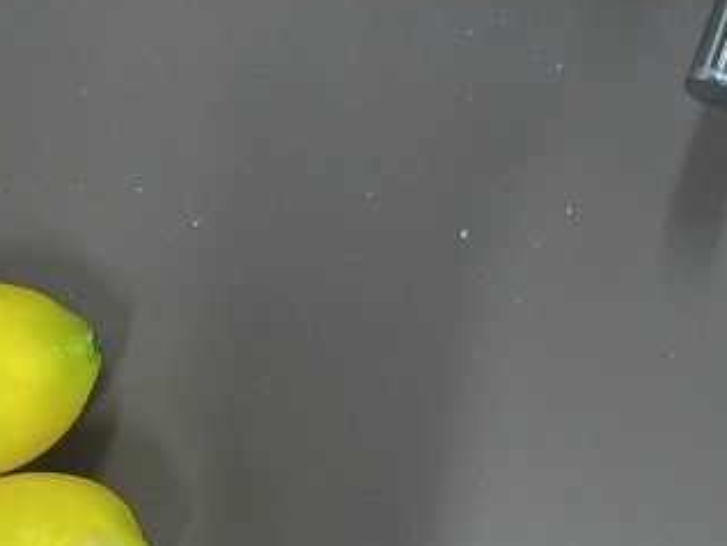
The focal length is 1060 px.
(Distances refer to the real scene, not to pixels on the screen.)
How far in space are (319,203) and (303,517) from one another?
0.370 ft

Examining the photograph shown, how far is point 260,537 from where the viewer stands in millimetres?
379

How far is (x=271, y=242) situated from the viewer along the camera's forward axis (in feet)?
1.274

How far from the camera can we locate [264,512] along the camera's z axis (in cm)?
38.0

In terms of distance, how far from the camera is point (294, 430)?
0.380 meters

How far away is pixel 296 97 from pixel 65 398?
0.435 feet

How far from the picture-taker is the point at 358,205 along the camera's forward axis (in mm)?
383

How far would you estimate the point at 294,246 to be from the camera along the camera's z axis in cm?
38.6

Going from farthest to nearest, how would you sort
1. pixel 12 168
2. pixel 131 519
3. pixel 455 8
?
pixel 12 168, pixel 455 8, pixel 131 519

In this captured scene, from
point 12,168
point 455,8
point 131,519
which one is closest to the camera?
point 131,519

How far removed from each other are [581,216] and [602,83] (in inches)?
1.83

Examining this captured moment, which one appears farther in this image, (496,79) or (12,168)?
(12,168)

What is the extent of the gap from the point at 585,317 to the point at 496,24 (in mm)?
108

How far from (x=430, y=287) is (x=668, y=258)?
3.28 inches

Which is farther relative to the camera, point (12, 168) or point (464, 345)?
point (12, 168)

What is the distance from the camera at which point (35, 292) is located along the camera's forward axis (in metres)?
0.375

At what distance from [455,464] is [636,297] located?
8.6 centimetres

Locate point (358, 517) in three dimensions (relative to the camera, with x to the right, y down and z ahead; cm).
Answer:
(-0.2, 8.7, 37.3)

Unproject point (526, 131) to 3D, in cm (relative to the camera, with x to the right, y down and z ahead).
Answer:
(5.7, -4.9, 37.3)

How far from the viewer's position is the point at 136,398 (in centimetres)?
39.4

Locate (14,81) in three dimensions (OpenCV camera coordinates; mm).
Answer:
(-128, -70, 415)

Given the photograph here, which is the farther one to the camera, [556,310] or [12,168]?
[12,168]

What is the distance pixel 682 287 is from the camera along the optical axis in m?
0.356
